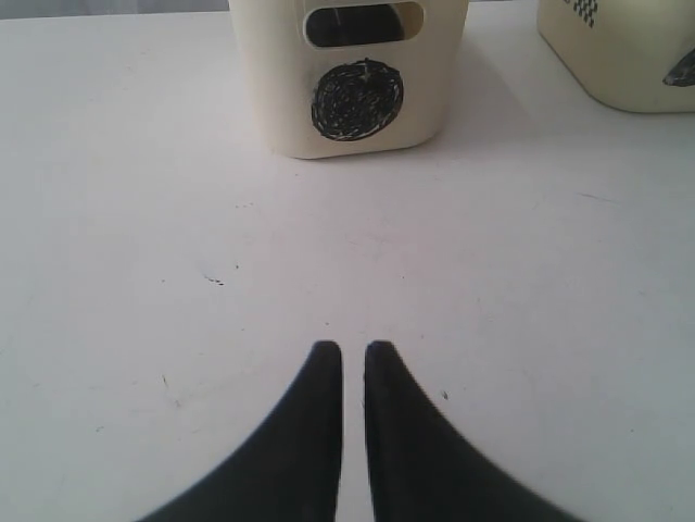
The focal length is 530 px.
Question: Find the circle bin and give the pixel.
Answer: <434, 76>

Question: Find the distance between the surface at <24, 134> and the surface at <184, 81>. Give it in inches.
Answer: 5.8 inches.

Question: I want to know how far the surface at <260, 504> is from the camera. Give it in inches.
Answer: 2.4 inches.

